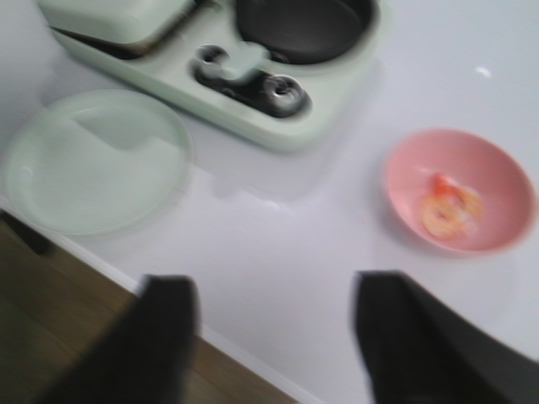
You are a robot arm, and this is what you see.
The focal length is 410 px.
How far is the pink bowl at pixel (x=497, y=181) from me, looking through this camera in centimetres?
40.7 centimeters
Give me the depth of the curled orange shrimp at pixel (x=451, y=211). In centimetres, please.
41.1 centimeters
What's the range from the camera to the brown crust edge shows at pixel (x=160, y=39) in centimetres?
45.9 centimeters
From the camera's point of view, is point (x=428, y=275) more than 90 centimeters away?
no
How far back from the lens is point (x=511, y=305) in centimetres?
38.1 centimeters
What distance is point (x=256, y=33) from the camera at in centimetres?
47.4 centimeters
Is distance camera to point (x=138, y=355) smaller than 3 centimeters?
no
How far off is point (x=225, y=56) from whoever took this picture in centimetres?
39.5 centimeters
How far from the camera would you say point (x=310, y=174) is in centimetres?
45.1 centimeters
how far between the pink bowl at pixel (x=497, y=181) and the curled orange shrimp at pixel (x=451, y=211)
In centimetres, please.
5.2 centimeters
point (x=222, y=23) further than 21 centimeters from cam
yes
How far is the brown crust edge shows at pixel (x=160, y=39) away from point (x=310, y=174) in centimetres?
22.2 centimeters
